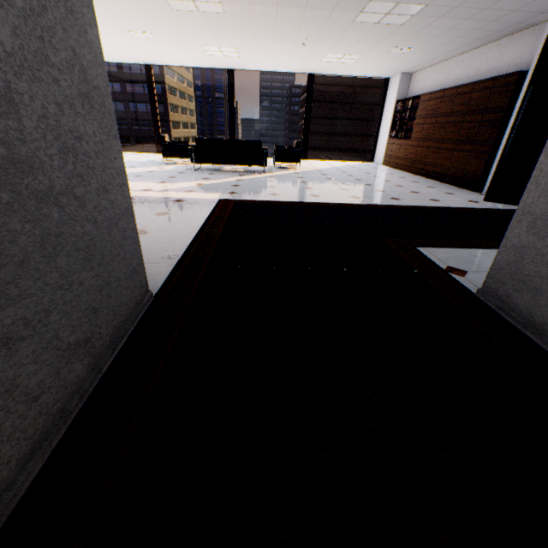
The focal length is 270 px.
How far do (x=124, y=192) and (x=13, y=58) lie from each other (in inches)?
26.3

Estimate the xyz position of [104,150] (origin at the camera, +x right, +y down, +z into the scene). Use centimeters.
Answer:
(-76, -55, 123)

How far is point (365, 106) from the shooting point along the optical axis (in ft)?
195

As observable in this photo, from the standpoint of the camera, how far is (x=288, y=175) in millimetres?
7168

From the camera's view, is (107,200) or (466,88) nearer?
(107,200)

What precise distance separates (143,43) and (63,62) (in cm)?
900

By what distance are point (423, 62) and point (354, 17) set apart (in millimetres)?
4343

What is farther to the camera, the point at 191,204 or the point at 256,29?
the point at 256,29

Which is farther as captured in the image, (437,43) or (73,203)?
(437,43)

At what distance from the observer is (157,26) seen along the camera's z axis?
614cm

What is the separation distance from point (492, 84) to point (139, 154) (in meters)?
11.0

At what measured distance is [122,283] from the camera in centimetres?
142

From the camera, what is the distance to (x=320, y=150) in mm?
63219

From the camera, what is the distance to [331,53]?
25.0 feet

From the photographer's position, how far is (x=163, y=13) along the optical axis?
5.43 metres

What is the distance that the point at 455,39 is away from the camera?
6137mm

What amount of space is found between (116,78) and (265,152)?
71.2m

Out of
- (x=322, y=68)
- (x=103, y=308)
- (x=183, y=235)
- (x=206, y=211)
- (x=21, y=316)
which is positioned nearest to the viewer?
(x=21, y=316)

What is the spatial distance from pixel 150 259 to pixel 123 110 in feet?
247

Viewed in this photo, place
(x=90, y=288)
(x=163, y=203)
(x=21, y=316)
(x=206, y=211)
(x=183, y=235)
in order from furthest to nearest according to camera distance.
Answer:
(x=163, y=203)
(x=206, y=211)
(x=183, y=235)
(x=90, y=288)
(x=21, y=316)

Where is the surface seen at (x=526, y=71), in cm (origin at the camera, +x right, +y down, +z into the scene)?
(467, -375, 508)

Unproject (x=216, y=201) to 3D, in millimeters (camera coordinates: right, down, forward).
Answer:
(-909, -1138, 4309)

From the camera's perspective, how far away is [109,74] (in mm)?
57219
